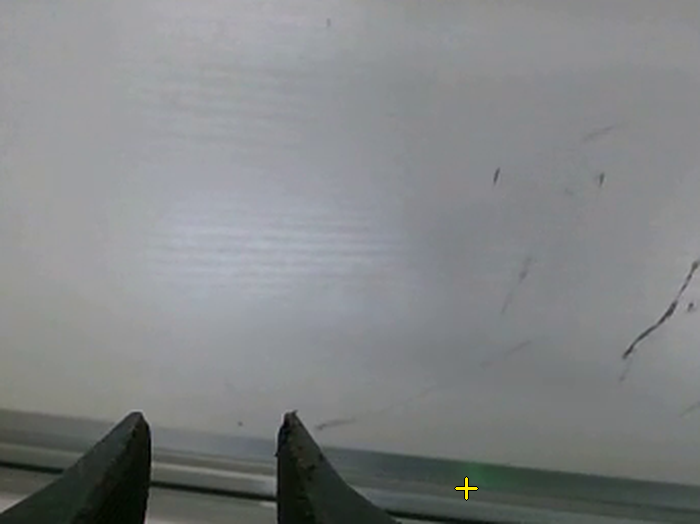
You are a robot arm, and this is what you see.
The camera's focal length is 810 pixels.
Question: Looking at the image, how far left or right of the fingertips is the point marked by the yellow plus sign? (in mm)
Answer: Right by 95 mm.

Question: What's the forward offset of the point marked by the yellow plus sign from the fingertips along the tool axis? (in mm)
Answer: About 75 mm.

